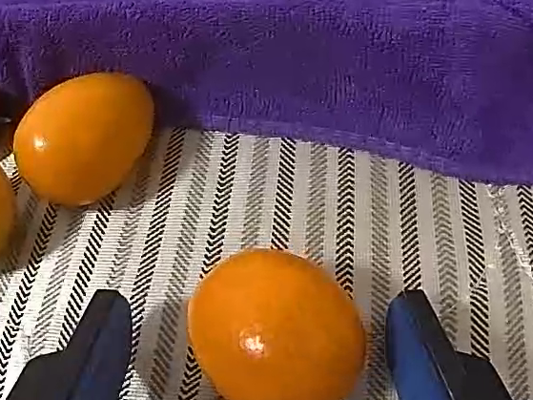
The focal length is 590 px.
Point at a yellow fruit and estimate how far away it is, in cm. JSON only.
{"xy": [80, 138], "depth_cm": 14.0}
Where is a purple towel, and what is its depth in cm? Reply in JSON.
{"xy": [419, 13], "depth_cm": 13.2}
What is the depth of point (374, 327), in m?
0.124
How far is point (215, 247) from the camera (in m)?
0.142
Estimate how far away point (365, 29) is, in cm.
13.5
